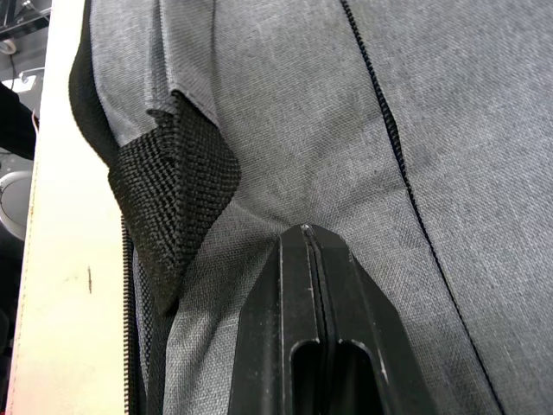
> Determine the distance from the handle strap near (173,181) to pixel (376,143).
roughly 55 mm
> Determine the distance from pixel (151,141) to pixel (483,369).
roughly 91 mm
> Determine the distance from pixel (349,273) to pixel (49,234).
roughly 128 mm
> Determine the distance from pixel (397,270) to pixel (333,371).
roughly 38 mm
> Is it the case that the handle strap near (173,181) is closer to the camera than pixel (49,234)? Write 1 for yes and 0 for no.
1
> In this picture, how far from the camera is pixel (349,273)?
roughly 70 mm
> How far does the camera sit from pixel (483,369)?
roughly 76 mm
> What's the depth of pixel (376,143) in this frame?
roughly 92 mm
